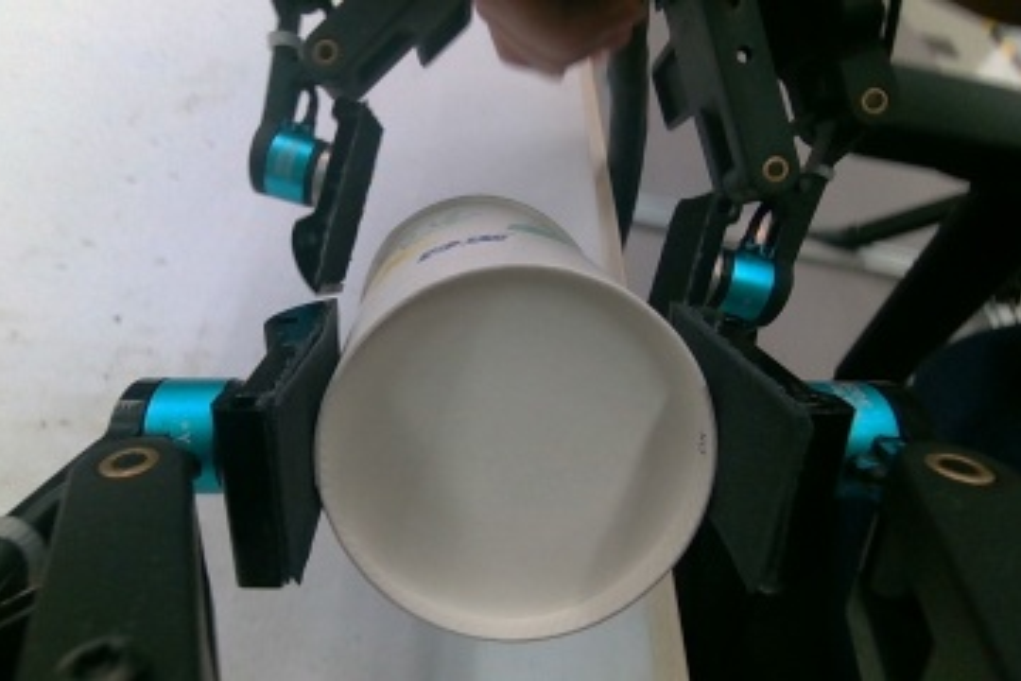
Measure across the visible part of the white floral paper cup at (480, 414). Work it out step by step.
Real span ≈ 5.4 cm
Edges: (339, 365), (708, 494)
Apparent span = √((708 − 339)² + (494 − 365)²) = 391 px
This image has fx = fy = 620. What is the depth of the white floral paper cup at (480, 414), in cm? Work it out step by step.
Depth = focal length × real span ÷ apparent span = 620 × 5.4 ÷ 391 = 8.6 cm
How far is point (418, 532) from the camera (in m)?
0.085
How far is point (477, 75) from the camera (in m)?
0.373
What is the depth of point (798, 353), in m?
1.037
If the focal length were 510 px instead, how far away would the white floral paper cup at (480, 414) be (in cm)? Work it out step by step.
Depth = focal length × real span ÷ apparent span = 510 × 5.4 ÷ 391 = 7.0 cm
